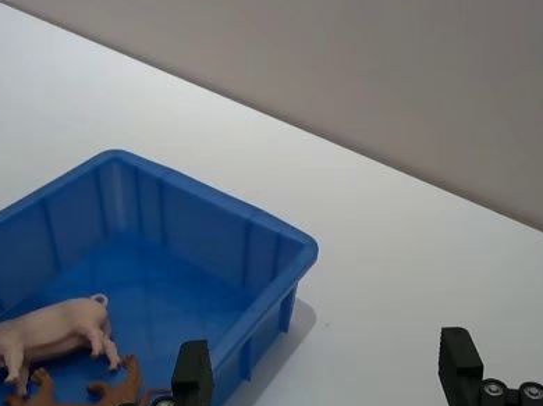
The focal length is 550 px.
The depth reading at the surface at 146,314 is 0.380 m.
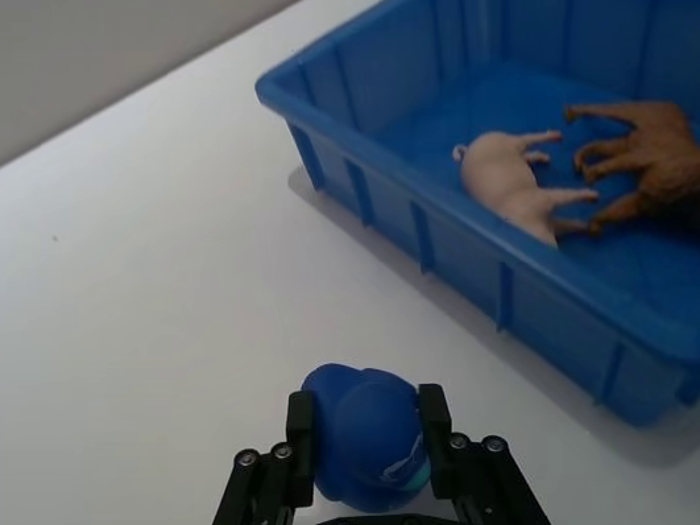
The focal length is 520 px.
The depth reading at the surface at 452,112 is 0.323 m.
